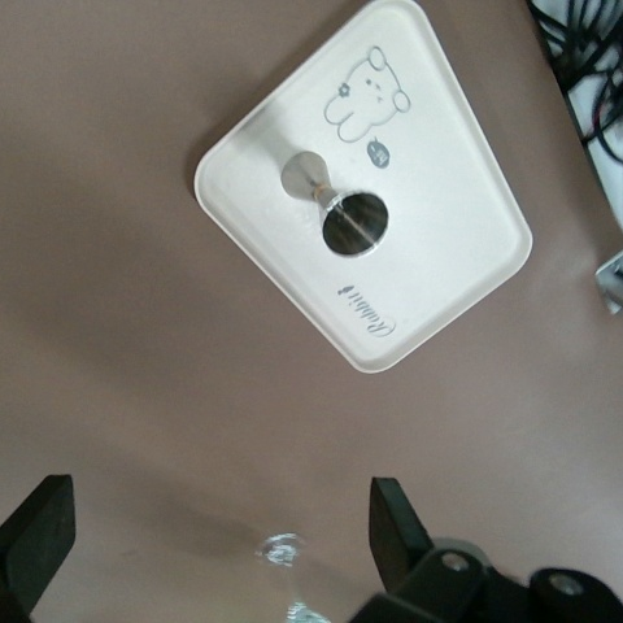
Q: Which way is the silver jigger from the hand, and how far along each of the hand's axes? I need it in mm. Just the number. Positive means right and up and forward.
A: (+78, +113, +181)
